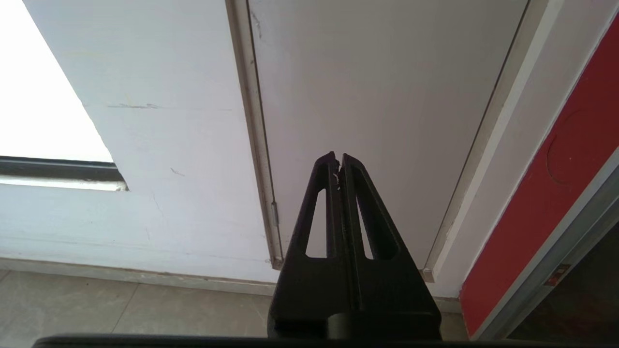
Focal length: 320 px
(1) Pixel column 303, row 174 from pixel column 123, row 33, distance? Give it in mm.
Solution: about 509 millimeters
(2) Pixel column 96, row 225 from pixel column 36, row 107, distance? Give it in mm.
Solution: about 420 millimeters
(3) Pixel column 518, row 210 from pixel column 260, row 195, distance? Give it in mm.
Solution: about 656 millimeters
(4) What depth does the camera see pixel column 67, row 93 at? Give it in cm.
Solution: about 81.6 centimeters
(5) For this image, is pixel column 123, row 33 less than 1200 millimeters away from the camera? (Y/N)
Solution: Y
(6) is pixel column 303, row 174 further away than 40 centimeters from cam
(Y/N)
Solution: Y
